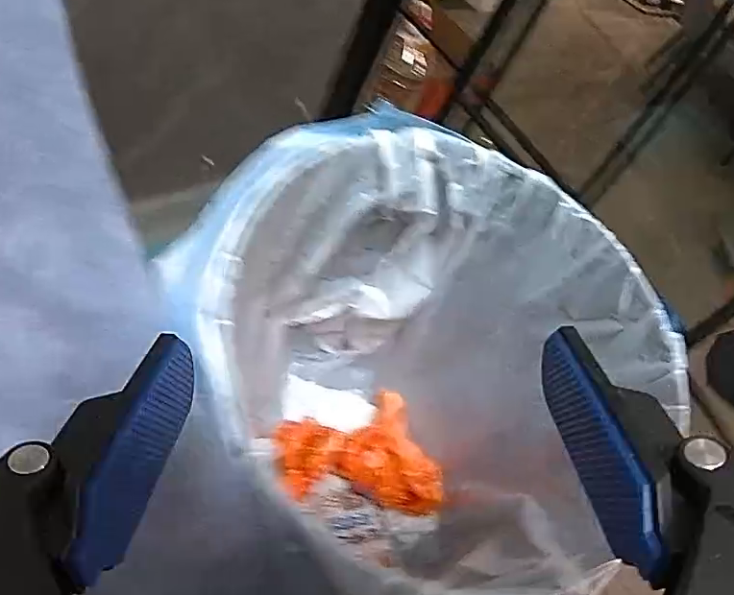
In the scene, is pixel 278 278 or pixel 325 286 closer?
pixel 278 278

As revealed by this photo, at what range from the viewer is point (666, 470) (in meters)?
0.078

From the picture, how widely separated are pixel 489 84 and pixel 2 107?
0.754 meters

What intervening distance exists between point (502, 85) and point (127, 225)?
0.744 metres

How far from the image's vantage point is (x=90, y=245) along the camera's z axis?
0.722 feet

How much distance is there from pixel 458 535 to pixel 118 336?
29.2cm

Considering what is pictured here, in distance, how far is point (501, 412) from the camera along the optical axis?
41.8 centimetres

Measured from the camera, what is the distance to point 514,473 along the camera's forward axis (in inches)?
15.90

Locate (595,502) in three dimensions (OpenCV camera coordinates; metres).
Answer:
(0.038, 0.036, 0.091)

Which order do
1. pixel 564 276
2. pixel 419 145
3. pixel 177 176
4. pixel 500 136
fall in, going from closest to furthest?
pixel 419 145
pixel 564 276
pixel 500 136
pixel 177 176

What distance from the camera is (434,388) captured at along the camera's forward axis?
0.470 m

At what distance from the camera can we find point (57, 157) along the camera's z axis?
233 mm

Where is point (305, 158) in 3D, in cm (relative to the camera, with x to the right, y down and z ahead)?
(-2.9, -6.6, 27.6)

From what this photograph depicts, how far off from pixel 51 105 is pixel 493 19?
0.675 meters

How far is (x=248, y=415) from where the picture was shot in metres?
0.206

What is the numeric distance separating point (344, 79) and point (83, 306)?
3.093 ft

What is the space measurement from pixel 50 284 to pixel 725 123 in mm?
696

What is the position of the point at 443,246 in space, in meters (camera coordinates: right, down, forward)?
(0.049, -0.032, 0.376)

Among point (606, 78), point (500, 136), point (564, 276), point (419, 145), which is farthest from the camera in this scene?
point (500, 136)

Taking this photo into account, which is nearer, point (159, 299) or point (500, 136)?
point (159, 299)

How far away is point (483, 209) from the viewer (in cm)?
34.5

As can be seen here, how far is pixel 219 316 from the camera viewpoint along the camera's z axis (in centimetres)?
21.5

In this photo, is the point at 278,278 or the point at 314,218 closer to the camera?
the point at 314,218
